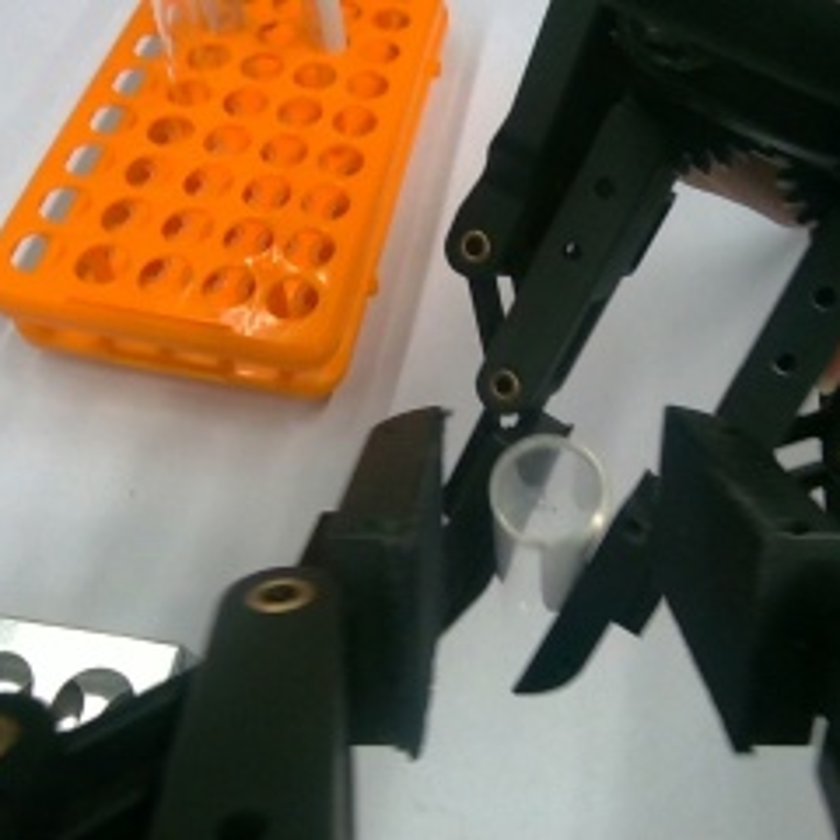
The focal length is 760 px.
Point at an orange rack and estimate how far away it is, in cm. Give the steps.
Pixel: (180, 260)
Edges: (68, 124), (388, 216)
Span in pixels = √((388 − 68)² + (216 − 124)²) = 333 px
Physical span ≈ 12.6 cm
Depth = focal length × physical span ÷ span in pixels = 760 × 12.6 ÷ 333 = 28.8 cm
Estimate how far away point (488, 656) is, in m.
0.26
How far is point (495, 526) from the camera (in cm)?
12.9
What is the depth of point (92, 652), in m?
0.18
